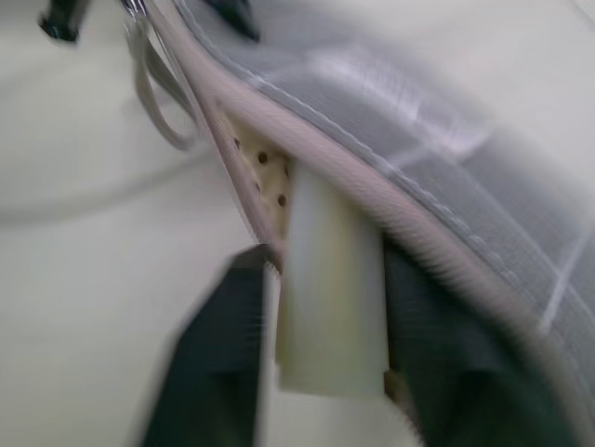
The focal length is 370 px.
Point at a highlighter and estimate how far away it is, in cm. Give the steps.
Location: (330, 299)
Endpoints: (282, 277), (383, 283)
Span in pixels = sqrt((383 - 282)**2 + (283 - 277)**2) = 101 px
Actual span ~ 2.1 cm
Depth = focal length * actual span / span in pixels = 370 * 2.1 / 101 = 7.7 cm
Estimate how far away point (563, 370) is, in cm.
6.6
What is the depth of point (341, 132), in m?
0.080
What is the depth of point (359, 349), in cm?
7.2
